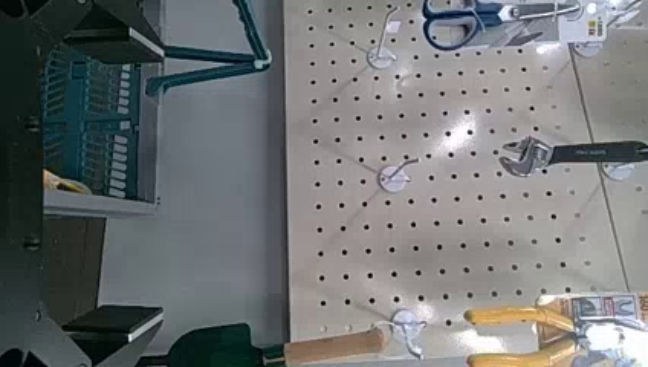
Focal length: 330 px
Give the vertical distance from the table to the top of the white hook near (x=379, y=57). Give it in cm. 4.9 cm
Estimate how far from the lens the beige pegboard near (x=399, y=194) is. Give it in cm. 41.6 cm
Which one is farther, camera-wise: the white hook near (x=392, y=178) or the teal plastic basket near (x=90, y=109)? The white hook
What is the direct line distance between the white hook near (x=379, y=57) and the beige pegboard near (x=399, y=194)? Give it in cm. 19.5 cm
